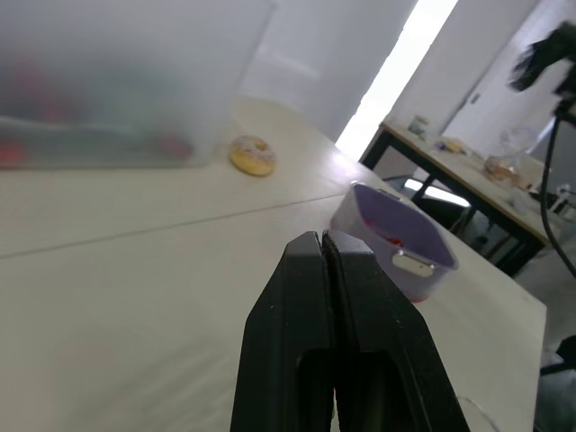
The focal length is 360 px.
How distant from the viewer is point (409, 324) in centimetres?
6.3

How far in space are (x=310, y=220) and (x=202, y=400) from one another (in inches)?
12.30

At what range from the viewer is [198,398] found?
23.7 centimetres

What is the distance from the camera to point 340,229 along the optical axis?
1.490ft

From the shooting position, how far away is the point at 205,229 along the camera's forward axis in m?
0.390

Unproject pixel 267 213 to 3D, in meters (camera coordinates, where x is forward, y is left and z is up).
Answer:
(0.477, 0.028, 0.005)

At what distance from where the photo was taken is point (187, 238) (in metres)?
0.363

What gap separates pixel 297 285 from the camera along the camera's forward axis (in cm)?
6.9

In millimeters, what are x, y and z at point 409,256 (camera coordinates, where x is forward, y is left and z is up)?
(401, -138, -45)

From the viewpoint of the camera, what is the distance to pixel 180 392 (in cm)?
23.6

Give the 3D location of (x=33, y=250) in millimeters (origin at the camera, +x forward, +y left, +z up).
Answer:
(271, 197, -25)

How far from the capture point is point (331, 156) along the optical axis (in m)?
0.795

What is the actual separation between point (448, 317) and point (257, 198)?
306 mm

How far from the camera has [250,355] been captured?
0.200 ft
